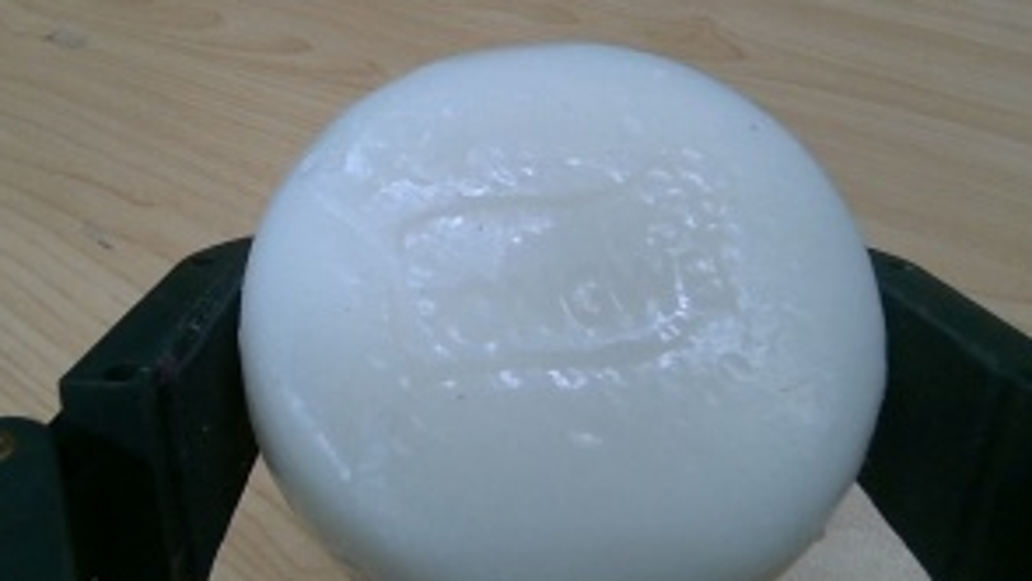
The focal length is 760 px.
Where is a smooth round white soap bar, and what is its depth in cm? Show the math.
Location: (561, 330)
Edge pixels: (243, 350), (883, 350)
Apparent span = 883 − 243 = 640 px
Real span ≈ 6.5 cm
Distance from the camera = focal length × real span ÷ apparent span = 760 × 6.5 ÷ 640 = 7.7 cm
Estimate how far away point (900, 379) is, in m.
0.082
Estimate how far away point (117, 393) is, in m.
0.067
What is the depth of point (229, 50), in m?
0.325
